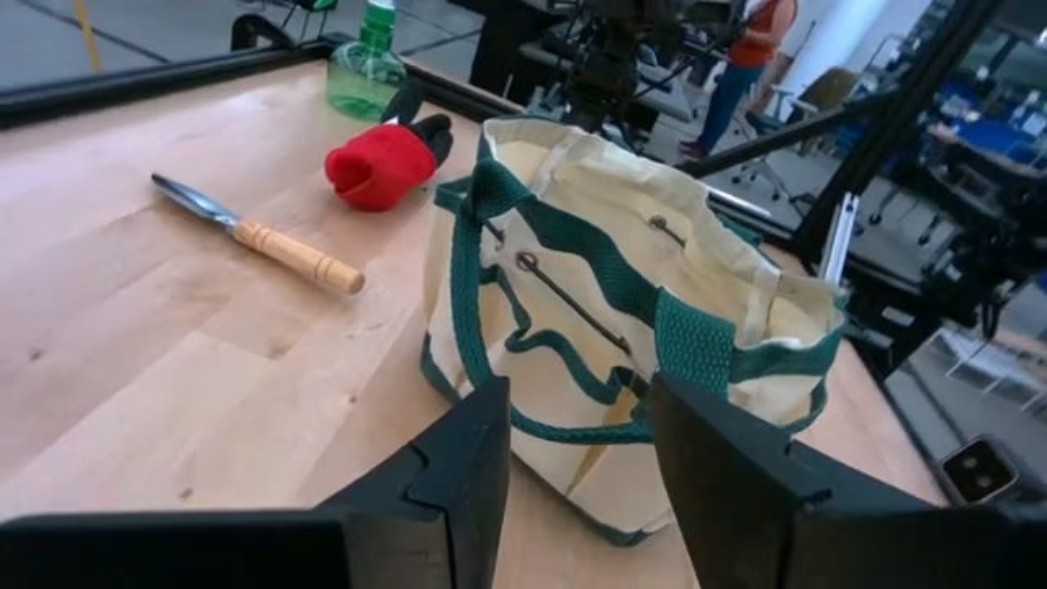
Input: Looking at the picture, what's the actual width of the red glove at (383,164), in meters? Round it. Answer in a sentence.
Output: Measured across, the red glove at (383,164) comes to 0.06 m.
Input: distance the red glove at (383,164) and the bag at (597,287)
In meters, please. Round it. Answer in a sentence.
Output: The vector from the red glove at (383,164) to the bag at (597,287) has a length of 0.30 m.
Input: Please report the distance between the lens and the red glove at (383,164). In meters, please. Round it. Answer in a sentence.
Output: The depth of the red glove at (383,164) is 0.41 m.
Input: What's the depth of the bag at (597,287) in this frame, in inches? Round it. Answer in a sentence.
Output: The bag at (597,287) sits 6 in from the camera.
